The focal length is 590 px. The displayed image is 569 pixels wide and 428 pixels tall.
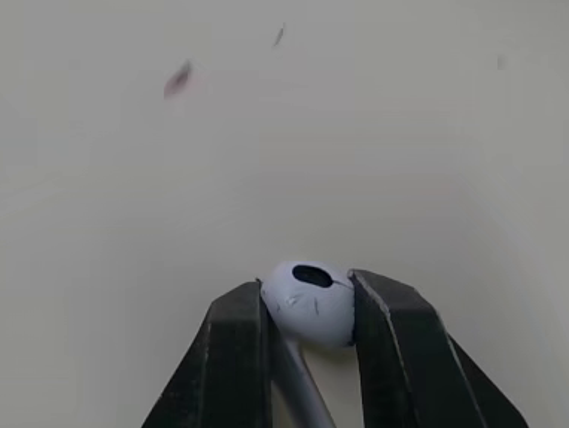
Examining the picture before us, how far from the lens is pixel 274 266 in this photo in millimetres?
101

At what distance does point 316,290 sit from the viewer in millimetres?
92

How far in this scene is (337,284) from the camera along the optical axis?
94 millimetres

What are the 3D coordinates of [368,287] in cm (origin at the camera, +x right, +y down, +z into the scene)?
(1.3, 1.1, 8.8)

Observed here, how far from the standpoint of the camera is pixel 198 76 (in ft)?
0.387

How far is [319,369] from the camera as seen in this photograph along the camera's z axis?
0.096 meters

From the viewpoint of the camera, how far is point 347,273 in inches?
4.01

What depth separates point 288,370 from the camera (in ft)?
0.307

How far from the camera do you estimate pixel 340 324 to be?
0.301 ft

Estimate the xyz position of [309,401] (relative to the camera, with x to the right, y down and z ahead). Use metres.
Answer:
(0.004, 0.030, 0.094)

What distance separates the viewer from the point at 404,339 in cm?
7.3
